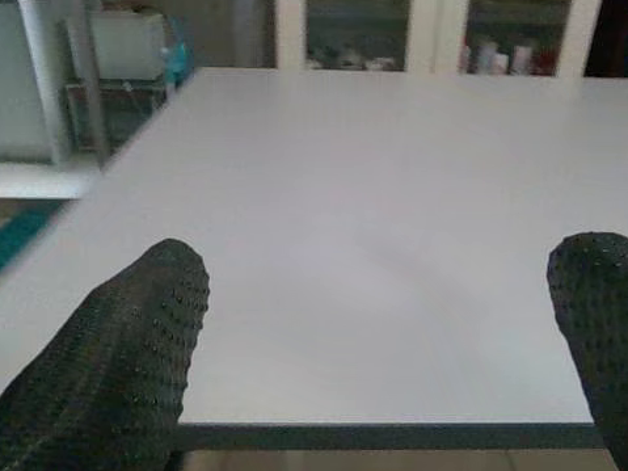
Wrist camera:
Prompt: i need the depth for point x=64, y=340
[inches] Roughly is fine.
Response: 3 in

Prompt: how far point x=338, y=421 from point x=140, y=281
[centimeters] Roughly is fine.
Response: 18 cm

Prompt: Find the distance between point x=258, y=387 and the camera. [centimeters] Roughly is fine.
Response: 26 cm

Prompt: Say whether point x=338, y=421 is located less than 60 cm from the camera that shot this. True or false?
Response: true

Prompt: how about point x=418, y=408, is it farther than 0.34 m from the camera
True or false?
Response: false

